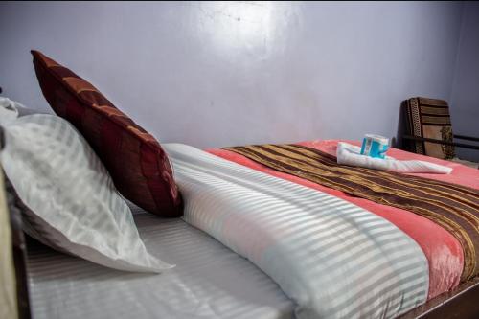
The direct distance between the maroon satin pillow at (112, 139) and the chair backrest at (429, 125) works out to 201 cm.
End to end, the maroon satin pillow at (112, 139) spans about 47 cm.
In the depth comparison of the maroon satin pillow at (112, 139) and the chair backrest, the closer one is the maroon satin pillow.
